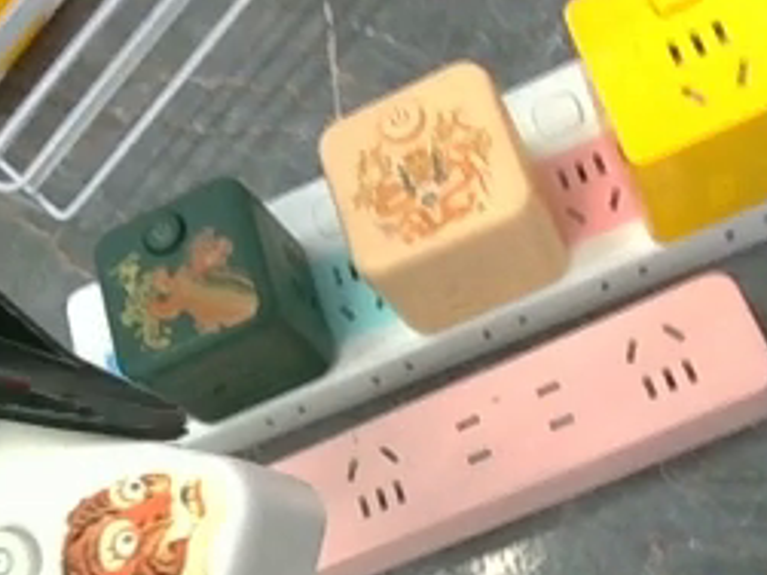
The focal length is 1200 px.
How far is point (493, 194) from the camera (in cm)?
34.0
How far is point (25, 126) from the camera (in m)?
0.540
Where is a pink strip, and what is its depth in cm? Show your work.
Pixel: (533, 429)
Endpoints: (498, 362), (557, 503)
Span in pixels = √((557 − 498)² + (503 − 362)²) = 153 px
True span ≈ 4.9 cm
Depth = focal length × true span ÷ span in pixels = 1200 × 4.9 ÷ 153 = 38.4 cm
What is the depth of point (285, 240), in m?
0.402
